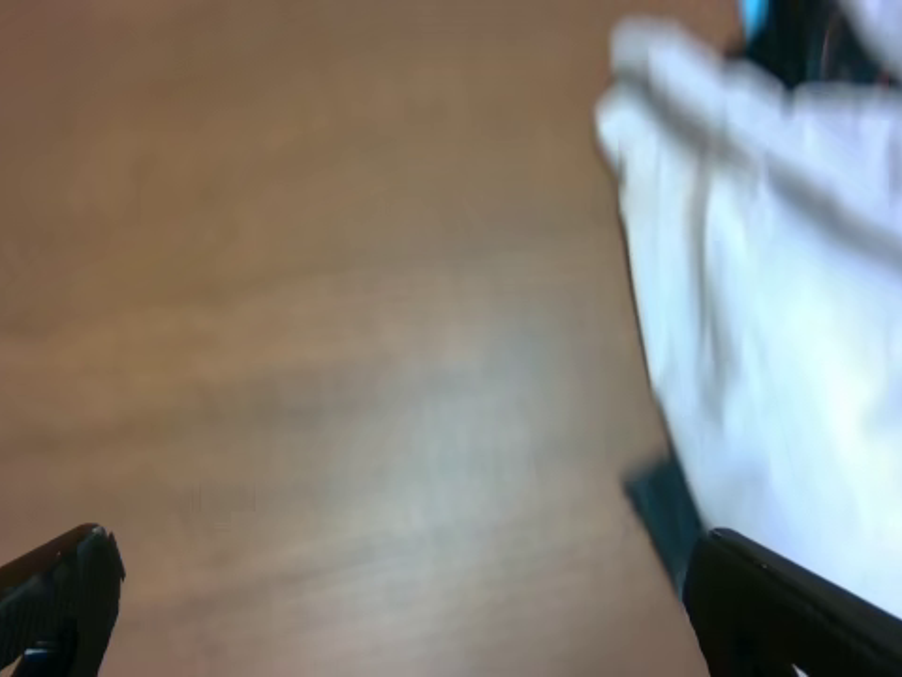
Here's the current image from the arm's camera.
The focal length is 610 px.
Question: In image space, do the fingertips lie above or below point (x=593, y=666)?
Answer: Above

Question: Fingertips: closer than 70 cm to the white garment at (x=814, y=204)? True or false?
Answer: True

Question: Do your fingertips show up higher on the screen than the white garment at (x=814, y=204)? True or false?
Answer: False

